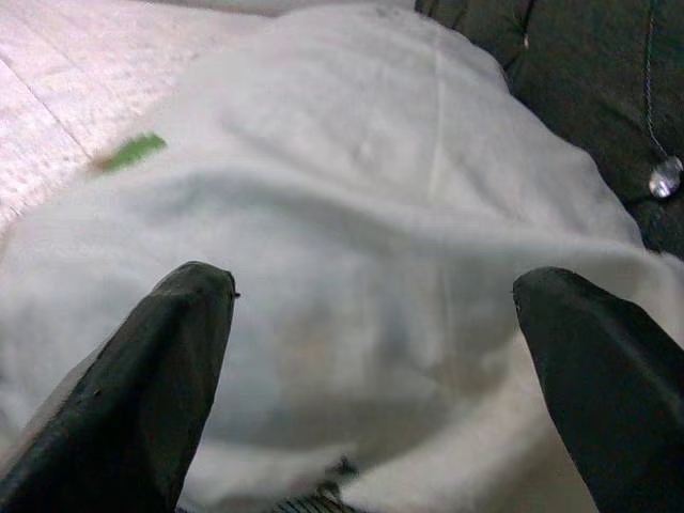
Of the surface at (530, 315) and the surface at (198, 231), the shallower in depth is the surface at (530, 315).
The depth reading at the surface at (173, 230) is 18.0 cm.
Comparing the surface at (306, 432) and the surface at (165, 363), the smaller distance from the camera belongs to the surface at (165, 363).
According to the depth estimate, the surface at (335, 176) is 17.5 cm from the camera.
